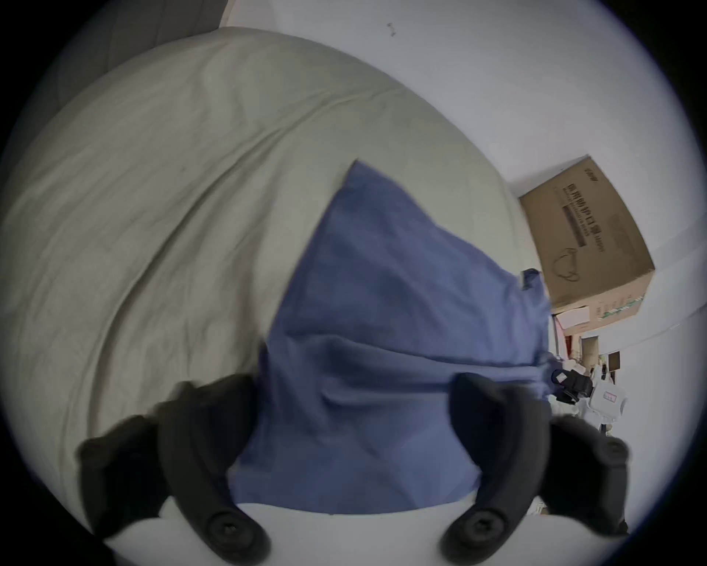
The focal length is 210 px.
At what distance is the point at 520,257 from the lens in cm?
41.9

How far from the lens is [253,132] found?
0.134 metres

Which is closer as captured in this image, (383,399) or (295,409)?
(295,409)

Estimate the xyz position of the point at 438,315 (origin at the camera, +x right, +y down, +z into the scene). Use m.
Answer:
(0.074, 0.028, 0.173)

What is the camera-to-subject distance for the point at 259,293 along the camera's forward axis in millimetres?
113

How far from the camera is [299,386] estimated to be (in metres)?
0.109

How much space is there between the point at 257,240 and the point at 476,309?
0.227 meters

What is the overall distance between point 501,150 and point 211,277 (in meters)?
1.037

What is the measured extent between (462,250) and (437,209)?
0.059 meters

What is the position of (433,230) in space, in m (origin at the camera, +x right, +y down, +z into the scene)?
(0.085, -0.057, 0.208)

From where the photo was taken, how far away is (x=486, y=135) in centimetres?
58.8

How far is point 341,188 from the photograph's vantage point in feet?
0.529

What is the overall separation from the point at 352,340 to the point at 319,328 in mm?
23

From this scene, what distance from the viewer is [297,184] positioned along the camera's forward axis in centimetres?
14.3

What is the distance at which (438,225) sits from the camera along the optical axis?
0.725ft

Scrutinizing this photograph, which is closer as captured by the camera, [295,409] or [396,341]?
[295,409]

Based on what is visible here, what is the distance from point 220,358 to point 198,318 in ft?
0.081

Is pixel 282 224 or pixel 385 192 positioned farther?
pixel 385 192

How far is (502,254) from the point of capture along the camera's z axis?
33.1 cm

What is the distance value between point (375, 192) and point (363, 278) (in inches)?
3.43

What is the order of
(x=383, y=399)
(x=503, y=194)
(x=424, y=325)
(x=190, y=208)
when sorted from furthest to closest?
(x=503, y=194)
(x=424, y=325)
(x=383, y=399)
(x=190, y=208)

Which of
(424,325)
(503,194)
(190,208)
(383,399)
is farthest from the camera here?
(503,194)

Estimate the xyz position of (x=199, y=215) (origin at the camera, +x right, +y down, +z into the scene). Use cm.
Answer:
(-9.6, -4.3, 10.3)
